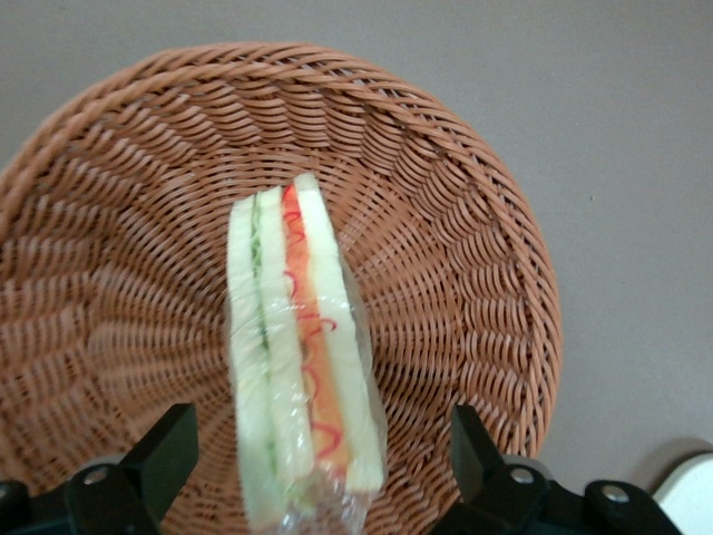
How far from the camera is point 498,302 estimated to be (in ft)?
0.756

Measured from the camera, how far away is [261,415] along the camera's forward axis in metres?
0.153

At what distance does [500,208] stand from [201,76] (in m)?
0.151

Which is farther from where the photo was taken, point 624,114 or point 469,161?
point 624,114

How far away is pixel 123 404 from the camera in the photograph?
0.833 ft

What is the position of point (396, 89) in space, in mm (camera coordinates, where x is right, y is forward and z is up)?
(17, 195, 83)

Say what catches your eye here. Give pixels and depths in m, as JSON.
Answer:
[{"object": "basket", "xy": [468, 223], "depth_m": 0.226}, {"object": "sandwich", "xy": [302, 369], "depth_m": 0.158}]

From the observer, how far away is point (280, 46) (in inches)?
7.55

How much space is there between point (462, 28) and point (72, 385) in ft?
0.996

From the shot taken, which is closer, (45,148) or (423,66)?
(45,148)

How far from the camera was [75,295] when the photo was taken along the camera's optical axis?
241mm

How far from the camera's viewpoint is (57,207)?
0.214 metres

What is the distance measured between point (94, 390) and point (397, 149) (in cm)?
22.1

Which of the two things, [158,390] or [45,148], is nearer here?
[45,148]

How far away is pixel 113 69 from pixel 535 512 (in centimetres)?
28.9

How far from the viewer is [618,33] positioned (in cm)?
25.3

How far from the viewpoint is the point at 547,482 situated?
0.337 ft

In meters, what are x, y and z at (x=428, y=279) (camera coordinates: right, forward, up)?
(0.040, 0.252, -0.003)
